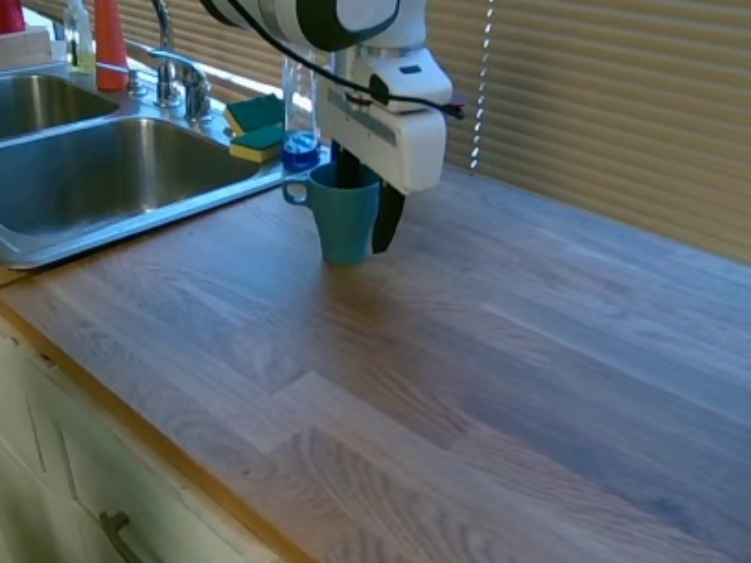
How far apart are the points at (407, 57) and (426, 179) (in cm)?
11.0
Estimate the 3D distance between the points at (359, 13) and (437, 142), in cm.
13.8
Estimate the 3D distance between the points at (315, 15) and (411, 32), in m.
0.123
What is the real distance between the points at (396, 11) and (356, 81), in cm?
8.0
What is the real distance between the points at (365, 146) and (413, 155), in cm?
8.6
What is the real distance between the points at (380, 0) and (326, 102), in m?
0.204
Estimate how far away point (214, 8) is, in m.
0.641
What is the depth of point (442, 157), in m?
0.663
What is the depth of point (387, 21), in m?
0.597
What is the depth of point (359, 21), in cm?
57.8
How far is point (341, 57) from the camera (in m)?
0.671
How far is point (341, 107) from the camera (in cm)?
75.1
